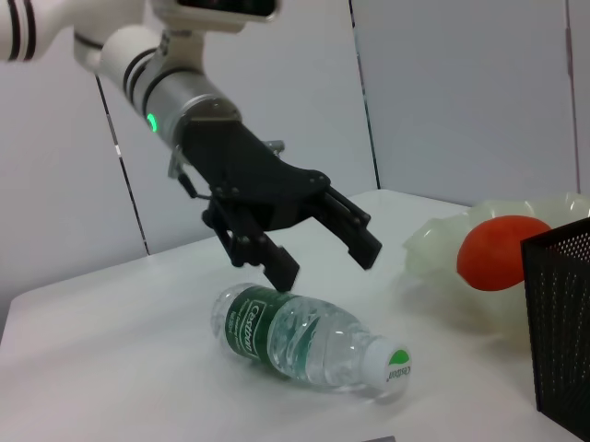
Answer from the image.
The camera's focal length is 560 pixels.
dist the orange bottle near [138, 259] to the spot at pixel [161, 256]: Orange bottle not visible.
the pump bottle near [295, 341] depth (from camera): Not in the image.
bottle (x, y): [304, 335]
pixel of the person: No person in view.
